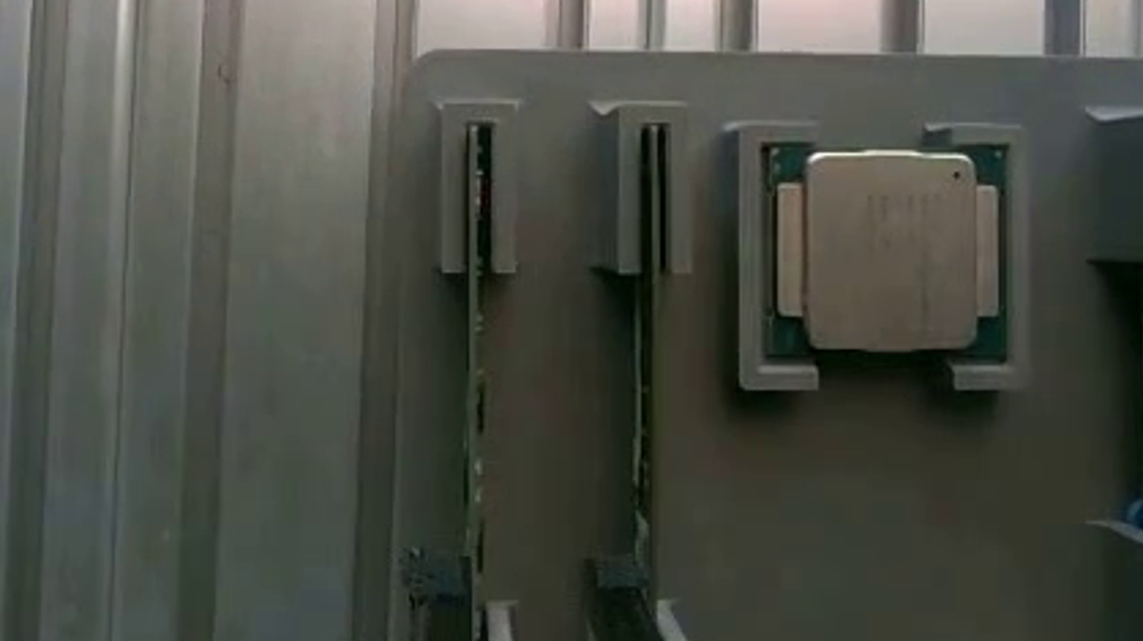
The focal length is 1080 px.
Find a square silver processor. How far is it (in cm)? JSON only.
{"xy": [890, 216], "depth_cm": 23.1}
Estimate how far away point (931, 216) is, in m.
0.231
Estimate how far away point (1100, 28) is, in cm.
25.6
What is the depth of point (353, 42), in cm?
24.9
